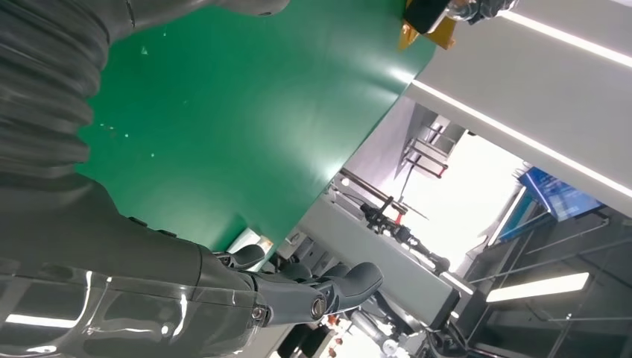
Q: How far away does the spot at pixel <408, 289> sit from the point where this was shot? Answer in a sentence.
A: From the lens, the spot at pixel <408, 289> is about 1.59 m away.
Q: How far away does the spot at pixel <440, 309> sit from the point where this was shot? Answer in a sentence.
A: From the lens, the spot at pixel <440, 309> is about 1.54 m away.
Q: Give the 3D distance separating the spot at pixel <408, 289> and the spot at pixel <440, 309>. Answer in a sentence.
A: In the real scene, the spot at pixel <408, 289> and the spot at pixel <440, 309> are separated by 0.17 m, point to point.
